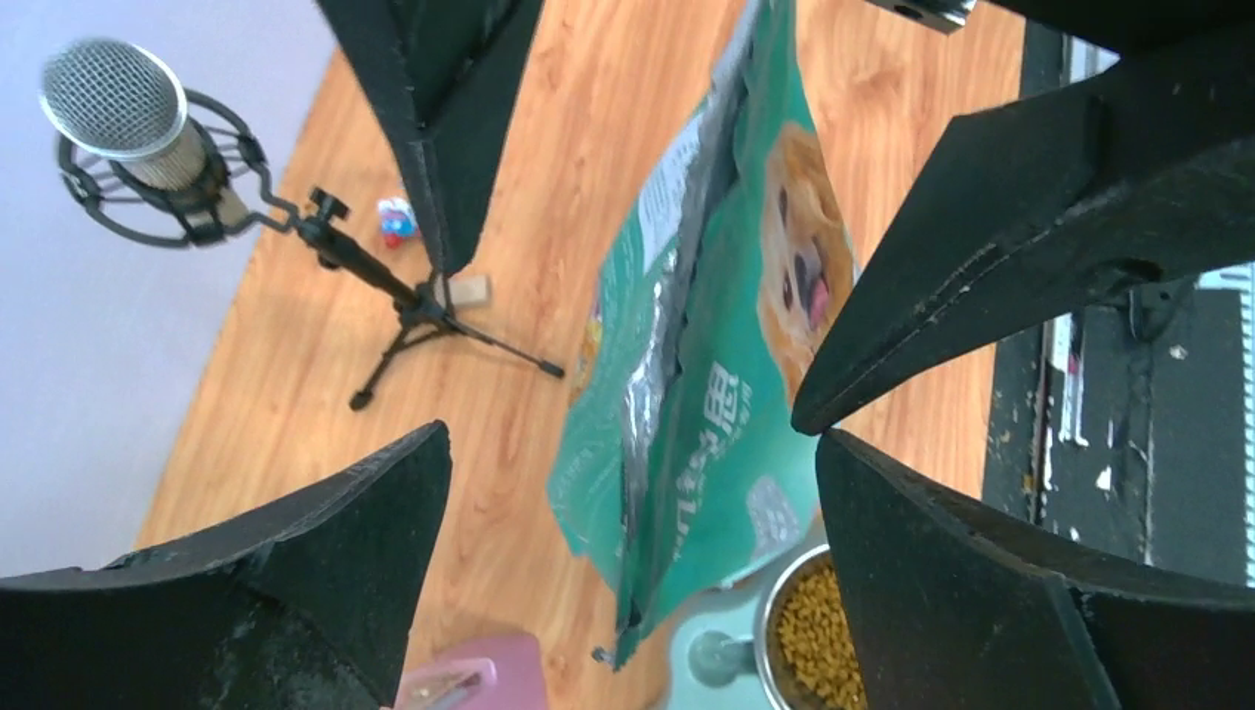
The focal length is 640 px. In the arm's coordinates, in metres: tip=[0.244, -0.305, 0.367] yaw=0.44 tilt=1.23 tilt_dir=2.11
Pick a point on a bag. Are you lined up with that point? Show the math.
Bag: at (725, 472)
Where the gripper would land, going straight down: (633, 435)
Error right in the picture: about 0.012 m
Error up in the picture: about 0.003 m
Picture right, in the arm's axes = (cos(yaw), sin(yaw)) = (cos(0.44), sin(0.44)) = (0.905, 0.426)
Picture up, in the arm's axes = (-sin(yaw), cos(yaw)) = (-0.426, 0.905)
Move = error right * picture right + error up * picture up = 0.012 * (0.905, 0.426) + 0.003 * (-0.426, 0.905) = (0.010, 0.008) m
Goal = tip + move = (0.244, -0.305) + (0.010, 0.008) = (0.254, -0.297) m
Length of the move = sqrt(0.010^2 + 0.008^2) = 0.013 m
Lined up (within 0.02 m)? 0.013 < 0.02, so yes
